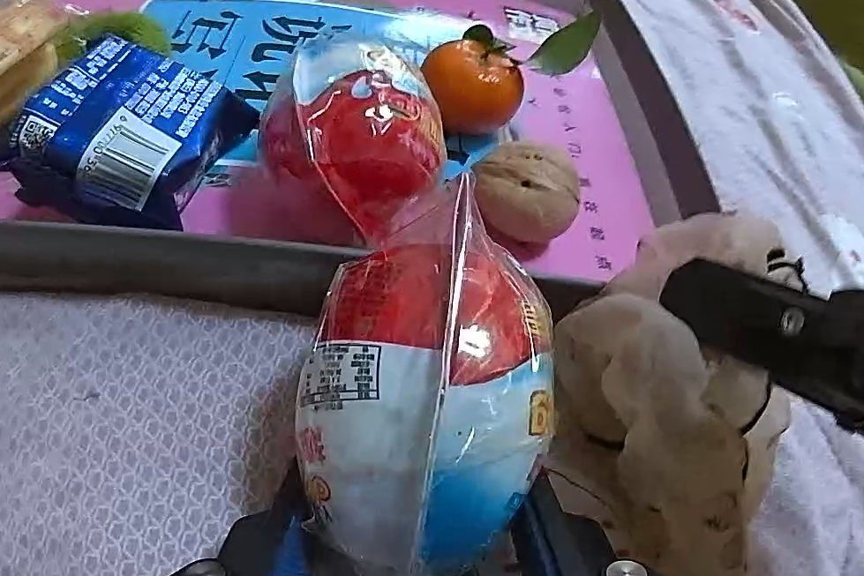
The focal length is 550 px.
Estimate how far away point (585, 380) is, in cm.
12.6
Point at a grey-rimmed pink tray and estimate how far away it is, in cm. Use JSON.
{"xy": [95, 245], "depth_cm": 11.6}
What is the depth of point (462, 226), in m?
0.094
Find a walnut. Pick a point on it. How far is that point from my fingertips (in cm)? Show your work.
Where the fingertips would meet: pixel (421, 472), depth: about 13.1 cm
Walnut: pixel (528, 192), depth: about 15.5 cm
Ahead = object depth - fingertip depth = 15.5 - 13.1 = 2.4 cm
Right of the fingertips: about 3.1 cm
Down from the fingertips: about -7.5 cm
Distance = sqrt(ahead^2 + right^2 + down^2) = sqrt(2.4^2 + 3.1^2 + (-7.5)^2) = 8.5 cm
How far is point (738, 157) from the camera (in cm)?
24.6
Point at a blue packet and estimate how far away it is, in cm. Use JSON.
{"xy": [122, 130], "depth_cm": 12.2}
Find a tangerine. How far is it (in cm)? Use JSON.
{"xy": [475, 86], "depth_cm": 17.5}
